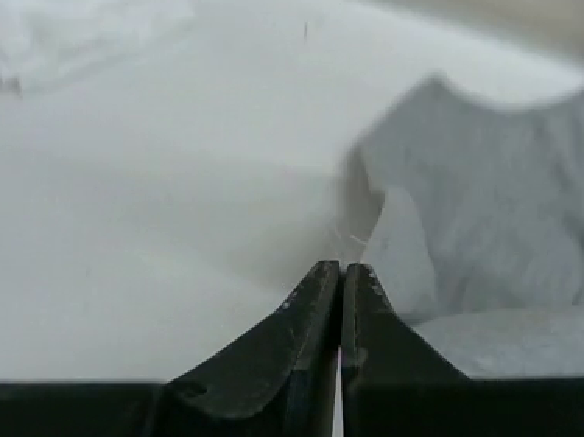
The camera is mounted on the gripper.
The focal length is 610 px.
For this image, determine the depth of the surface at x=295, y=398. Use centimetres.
Looks like 7.1 centimetres.
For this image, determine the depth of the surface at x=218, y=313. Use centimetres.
Looks like 42.4 centimetres.
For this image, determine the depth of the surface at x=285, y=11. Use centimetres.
Looks like 56.1 centimetres.
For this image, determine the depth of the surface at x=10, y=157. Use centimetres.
Looks like 45.3 centimetres.
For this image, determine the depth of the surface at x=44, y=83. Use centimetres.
Looks like 48.1 centimetres.
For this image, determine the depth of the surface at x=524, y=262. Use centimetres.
Looks like 48.1 centimetres.
